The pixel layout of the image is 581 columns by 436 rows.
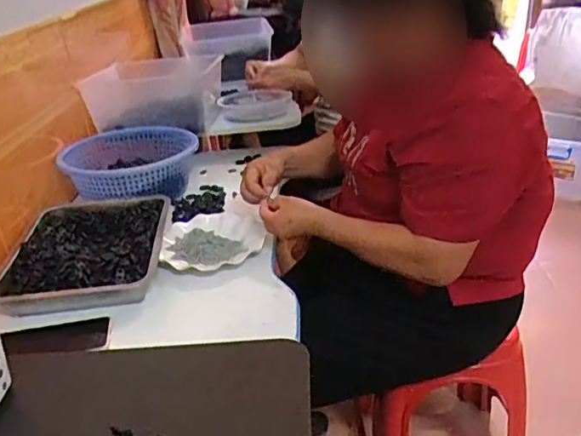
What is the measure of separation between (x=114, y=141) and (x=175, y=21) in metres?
0.95

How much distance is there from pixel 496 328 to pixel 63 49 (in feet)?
3.55

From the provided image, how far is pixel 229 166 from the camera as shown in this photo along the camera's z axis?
4.369 feet

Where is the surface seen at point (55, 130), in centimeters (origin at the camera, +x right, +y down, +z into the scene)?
(-55.6, -20.6, 134.0)

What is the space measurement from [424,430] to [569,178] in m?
1.46

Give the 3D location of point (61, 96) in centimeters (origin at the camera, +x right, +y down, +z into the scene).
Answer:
(-52.8, -27.9, 130.5)

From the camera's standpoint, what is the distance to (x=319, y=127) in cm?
182.7

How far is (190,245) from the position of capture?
95.4cm

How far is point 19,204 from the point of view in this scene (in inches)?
41.04

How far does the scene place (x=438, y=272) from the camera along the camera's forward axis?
81.4 centimetres

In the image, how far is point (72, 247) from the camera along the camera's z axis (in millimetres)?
970

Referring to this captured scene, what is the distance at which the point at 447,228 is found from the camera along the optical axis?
0.83 metres

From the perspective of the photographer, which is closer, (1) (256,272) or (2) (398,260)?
(2) (398,260)

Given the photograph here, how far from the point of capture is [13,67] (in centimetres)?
128.1

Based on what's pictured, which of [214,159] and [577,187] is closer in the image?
[214,159]

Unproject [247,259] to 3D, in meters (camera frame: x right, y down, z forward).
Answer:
(-0.070, 0.067, 0.909)

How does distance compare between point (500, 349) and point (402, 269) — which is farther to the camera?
point (500, 349)

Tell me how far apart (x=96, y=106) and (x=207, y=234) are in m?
0.64

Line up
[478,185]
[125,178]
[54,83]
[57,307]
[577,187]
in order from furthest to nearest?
[577,187] → [54,83] → [125,178] → [57,307] → [478,185]

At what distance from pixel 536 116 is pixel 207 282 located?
546 mm

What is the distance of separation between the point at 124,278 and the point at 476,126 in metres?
0.56

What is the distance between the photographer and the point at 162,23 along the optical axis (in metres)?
2.08

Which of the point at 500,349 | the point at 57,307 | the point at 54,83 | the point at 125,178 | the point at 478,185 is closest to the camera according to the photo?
the point at 478,185
